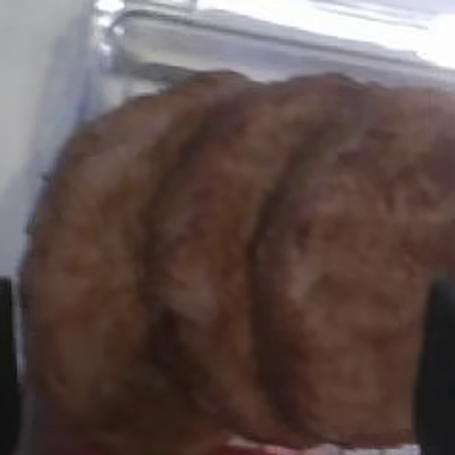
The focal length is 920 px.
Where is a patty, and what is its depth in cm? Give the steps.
Position in the image: (425, 187)
Endpoints: (404, 89), (404, 442)
Apparent size = 442 - 89 = 353 px
Actual size ≈ 8.2 cm
Distance = focal length * actual size / apparent size = 920 * 8.2 / 353 = 21.4 cm
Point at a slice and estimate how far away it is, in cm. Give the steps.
Position in the image: (210, 204)
Endpoints: (222, 417), (269, 85)
Apparent size = sqrt((269 - 222)^2 + (417 - 85)^2) = 335 px
Actual size ≈ 7.5 cm
Distance = focal length * actual size / apparent size = 920 * 7.5 / 335 = 20.6 cm
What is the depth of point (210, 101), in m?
0.203
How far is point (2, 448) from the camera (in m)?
0.115
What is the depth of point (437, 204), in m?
0.218
